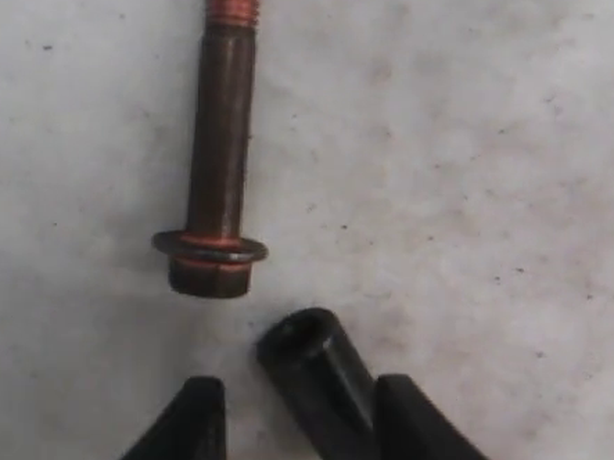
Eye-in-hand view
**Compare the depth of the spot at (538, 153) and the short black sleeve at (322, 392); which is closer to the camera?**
short black sleeve at (322, 392)

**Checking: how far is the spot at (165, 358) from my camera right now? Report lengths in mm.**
128

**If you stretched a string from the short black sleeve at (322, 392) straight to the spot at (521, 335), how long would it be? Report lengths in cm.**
5.4

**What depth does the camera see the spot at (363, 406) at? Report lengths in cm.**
12.9

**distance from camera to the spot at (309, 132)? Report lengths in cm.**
12.7

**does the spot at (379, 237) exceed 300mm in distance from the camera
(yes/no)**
No.

